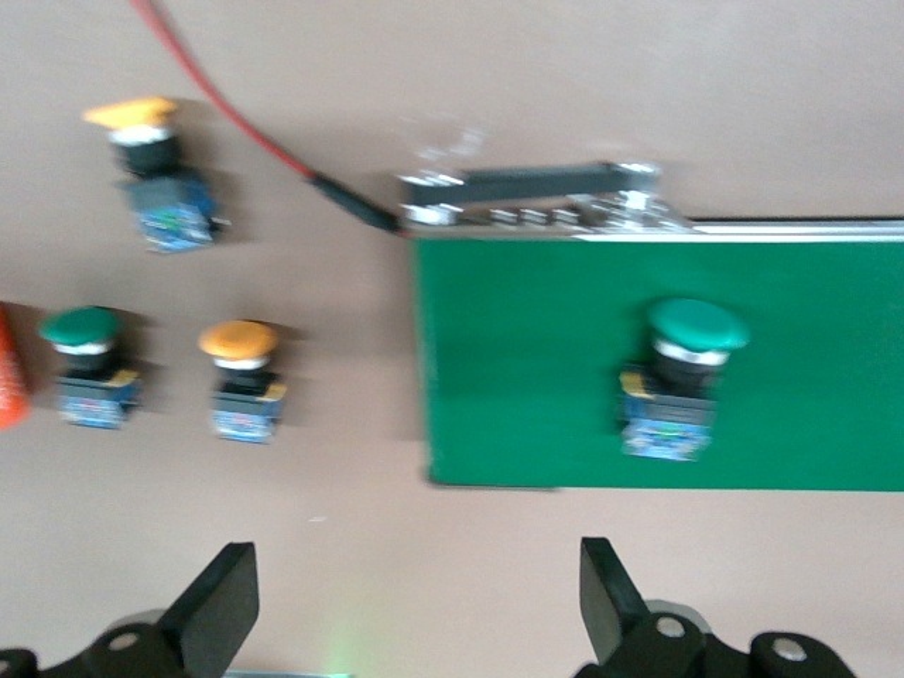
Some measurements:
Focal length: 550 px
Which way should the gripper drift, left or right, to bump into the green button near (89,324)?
left
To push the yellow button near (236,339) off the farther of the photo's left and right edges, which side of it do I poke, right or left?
left
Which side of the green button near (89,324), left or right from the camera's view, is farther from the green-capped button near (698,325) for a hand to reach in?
left
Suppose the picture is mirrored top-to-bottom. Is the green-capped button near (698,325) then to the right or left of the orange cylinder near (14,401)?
right
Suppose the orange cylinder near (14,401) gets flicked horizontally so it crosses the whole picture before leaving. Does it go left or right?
right
